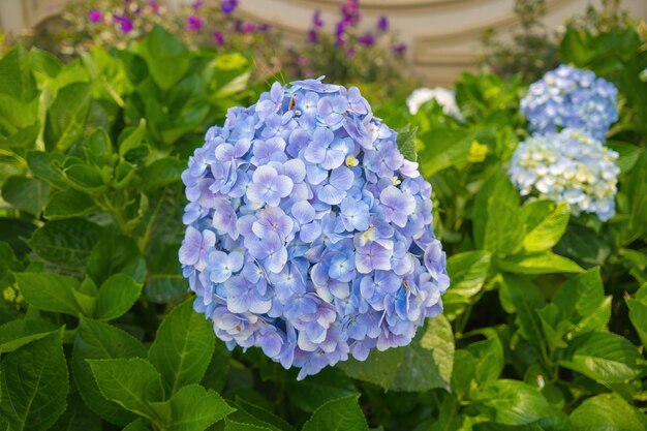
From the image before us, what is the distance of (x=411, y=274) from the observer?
737 mm

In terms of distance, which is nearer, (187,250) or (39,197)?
(187,250)

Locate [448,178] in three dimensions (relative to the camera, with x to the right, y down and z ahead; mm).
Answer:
(277, -83, 1337)

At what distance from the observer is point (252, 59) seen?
1.61m

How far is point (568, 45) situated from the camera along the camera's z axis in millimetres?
1799

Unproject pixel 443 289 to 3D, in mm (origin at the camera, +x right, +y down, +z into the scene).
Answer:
(155, 96, 773)

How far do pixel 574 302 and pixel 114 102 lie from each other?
1.04 meters

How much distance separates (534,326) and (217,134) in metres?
0.67

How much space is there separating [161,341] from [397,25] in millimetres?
5731

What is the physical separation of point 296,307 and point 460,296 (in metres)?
0.41

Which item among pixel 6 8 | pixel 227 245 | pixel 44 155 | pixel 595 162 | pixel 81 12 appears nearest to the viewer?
pixel 227 245

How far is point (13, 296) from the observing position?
3.13ft

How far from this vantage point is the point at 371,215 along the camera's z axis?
72 centimetres

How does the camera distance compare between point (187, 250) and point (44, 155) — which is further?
point (44, 155)

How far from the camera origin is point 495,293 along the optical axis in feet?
4.65

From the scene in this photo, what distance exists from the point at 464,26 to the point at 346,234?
5.77m

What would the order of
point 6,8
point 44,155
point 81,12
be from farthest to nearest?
1. point 6,8
2. point 81,12
3. point 44,155

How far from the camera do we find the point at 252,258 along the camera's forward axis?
2.33ft

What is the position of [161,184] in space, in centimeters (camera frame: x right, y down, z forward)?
(-29, -6, 107)

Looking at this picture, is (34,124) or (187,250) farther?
(34,124)

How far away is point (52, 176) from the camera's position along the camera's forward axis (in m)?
1.01

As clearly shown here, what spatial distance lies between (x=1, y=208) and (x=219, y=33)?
318 centimetres

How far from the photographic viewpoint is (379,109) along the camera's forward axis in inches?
60.5
